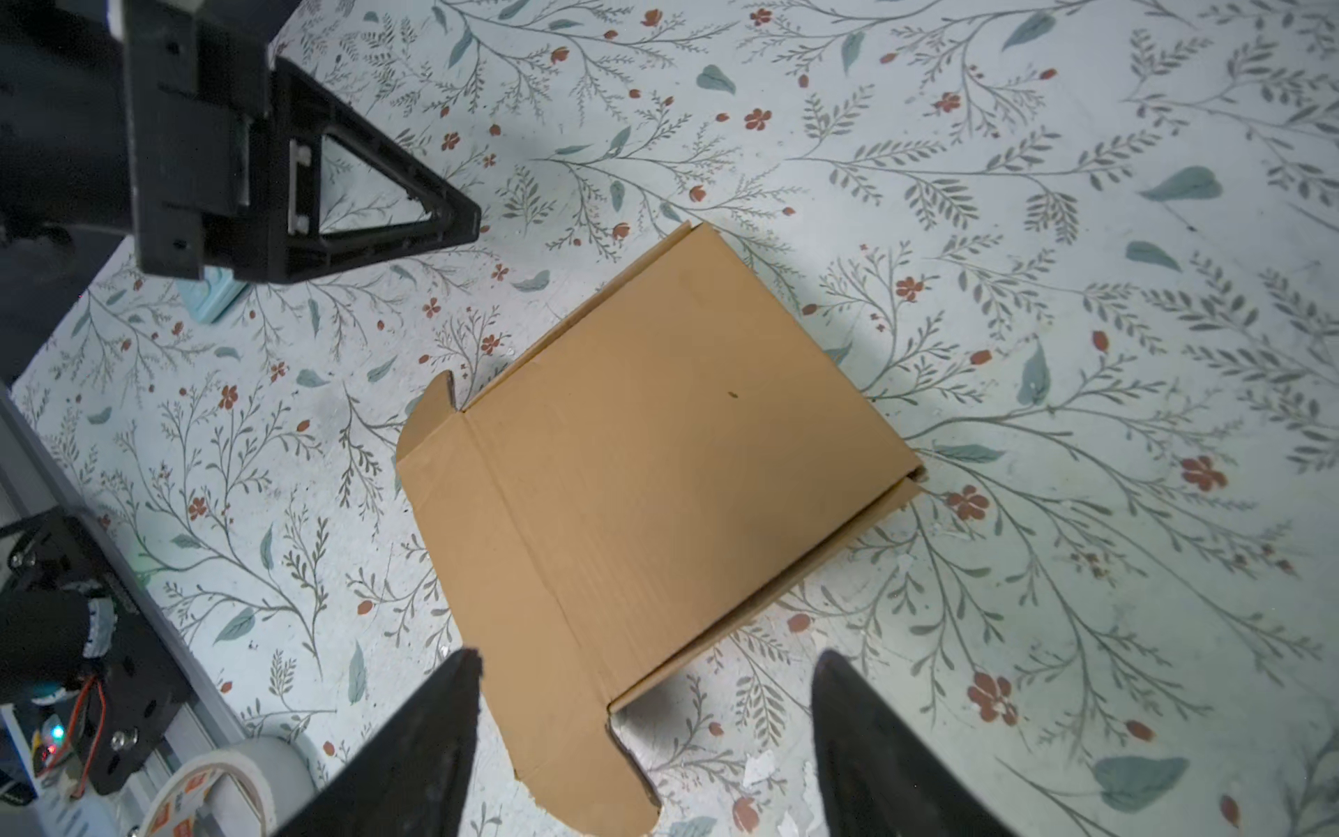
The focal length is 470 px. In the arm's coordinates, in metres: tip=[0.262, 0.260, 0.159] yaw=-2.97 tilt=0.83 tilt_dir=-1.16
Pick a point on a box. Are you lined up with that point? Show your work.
Box: at (653, 462)
Spot straight below the gripper: (713, 634)
Error right in the image ≈ -0.023 m
Error up in the image ≈ 0.065 m
Image right, in the arm's axes = (cos(yaw), sin(yaw)) = (cos(-2.97), sin(-2.97)) = (-0.985, -0.171)
Image up, in the arm's axes = (-sin(yaw), cos(yaw)) = (0.171, -0.985)
Move = error right × image right + error up × image up = -0.023 × (-0.985, -0.171) + 0.065 × (0.171, -0.985) = (0.034, -0.060) m
New position = tip + move = (0.262, 0.260) + (0.034, -0.060) = (0.296, 0.200) m
Distance to move = √(0.034² + (-0.060)²) = 0.069 m
Lined up (within 0.02 m)? 0.069 ≥ 0.02, so no
